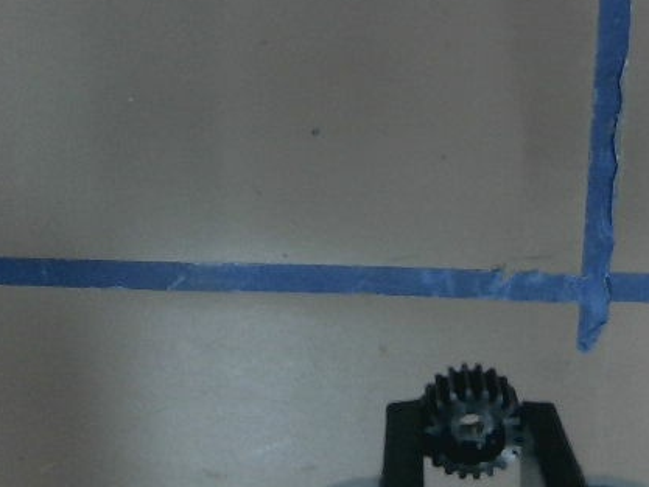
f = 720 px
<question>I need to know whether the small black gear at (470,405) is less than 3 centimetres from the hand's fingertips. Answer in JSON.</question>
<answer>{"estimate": true}</answer>
